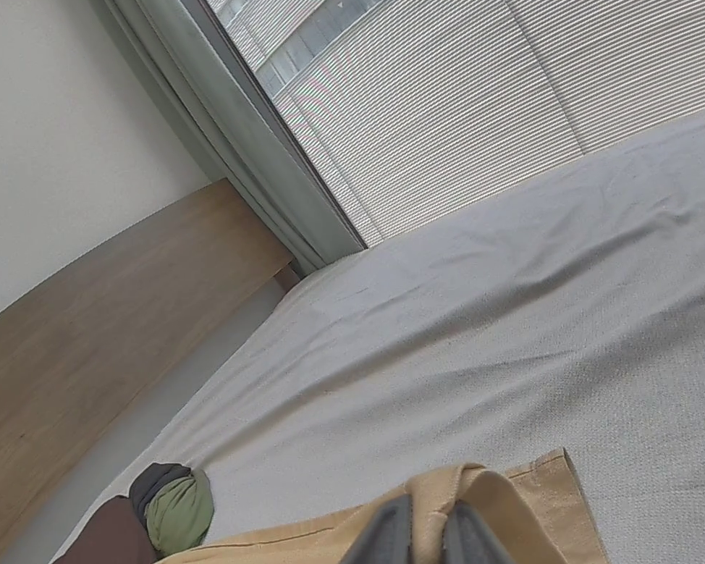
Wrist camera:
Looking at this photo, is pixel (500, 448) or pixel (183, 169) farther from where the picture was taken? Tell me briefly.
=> I'd go with pixel (183, 169).
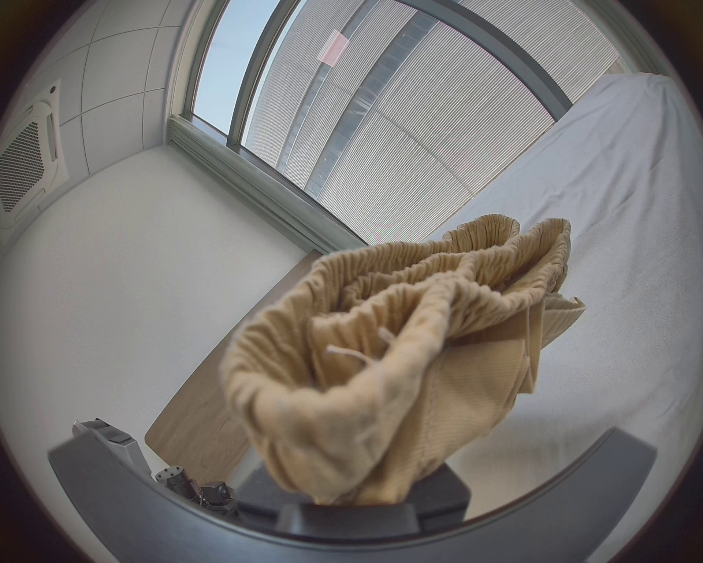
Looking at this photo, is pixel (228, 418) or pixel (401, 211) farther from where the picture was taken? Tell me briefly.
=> I'd go with pixel (401, 211).
